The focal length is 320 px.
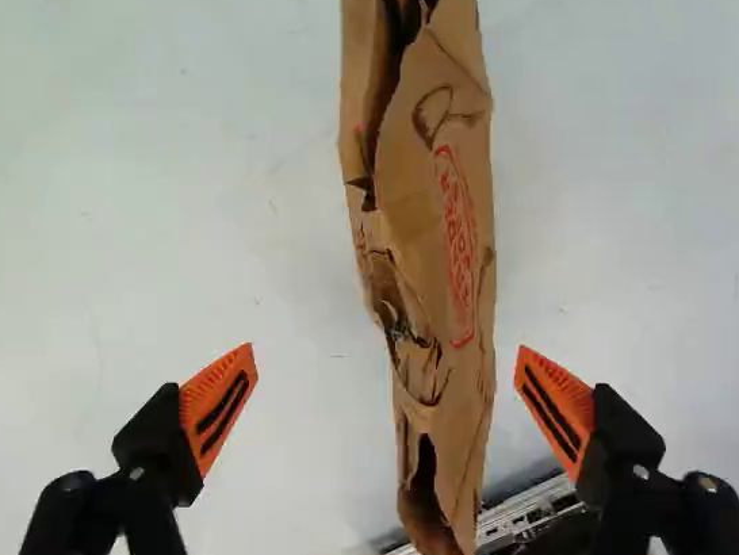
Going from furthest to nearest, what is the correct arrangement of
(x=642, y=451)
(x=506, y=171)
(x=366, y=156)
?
(x=506, y=171), (x=366, y=156), (x=642, y=451)

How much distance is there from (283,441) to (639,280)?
2.085 ft

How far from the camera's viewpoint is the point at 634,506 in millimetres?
89

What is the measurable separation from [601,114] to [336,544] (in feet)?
2.881

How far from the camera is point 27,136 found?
47.3 centimetres

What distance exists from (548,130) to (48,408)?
95.7 centimetres

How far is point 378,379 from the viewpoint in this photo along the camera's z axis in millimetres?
535

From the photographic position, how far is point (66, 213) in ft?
1.643

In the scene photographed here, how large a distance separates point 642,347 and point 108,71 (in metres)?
0.848

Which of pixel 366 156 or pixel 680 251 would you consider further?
pixel 680 251

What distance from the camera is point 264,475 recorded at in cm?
61.6

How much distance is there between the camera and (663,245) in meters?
0.427

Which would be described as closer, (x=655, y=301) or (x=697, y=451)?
(x=655, y=301)

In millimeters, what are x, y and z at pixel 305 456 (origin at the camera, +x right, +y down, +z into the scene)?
(-119, 332, 595)

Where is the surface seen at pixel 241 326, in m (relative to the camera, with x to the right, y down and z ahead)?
(-0.205, 0.080, 0.530)

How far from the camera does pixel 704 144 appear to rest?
38.9cm

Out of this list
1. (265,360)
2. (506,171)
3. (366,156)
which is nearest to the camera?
(366,156)

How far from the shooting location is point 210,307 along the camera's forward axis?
524 millimetres

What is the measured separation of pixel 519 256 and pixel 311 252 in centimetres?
29.9

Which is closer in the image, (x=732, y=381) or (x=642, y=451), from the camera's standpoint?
(x=642, y=451)

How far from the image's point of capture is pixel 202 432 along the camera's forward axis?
0.422 feet

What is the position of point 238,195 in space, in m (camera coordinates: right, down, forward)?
(-0.184, -0.115, 0.469)

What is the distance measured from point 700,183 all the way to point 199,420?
0.601m
